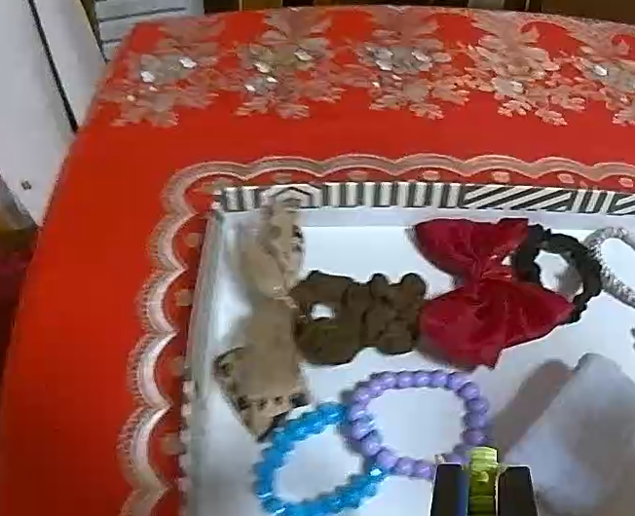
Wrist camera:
Range to the red velvet bow @ (485, 292)?
Answer: 32 cm
What depth does the camera see the brown scrunchie @ (358, 316) at?
Answer: 31 cm
Can you tell me whether the spot at (65, 171) or the black scrunchie @ (557, 263) is closer to the camera?
Answer: The black scrunchie @ (557, 263)
So how far away from us is the beige patterned clip @ (267, 330) in this picture?
Answer: 29 cm
Can you tell how far the spot at (508, 181) is from the camera?
Answer: 41 cm
Which object, the spot at (352, 313) or the spot at (480, 55), has more distance to the camera?
Answer: The spot at (480, 55)
The beige patterned clip @ (267, 330) and the brown scrunchie @ (358, 316): distance?
Answer: 5 cm
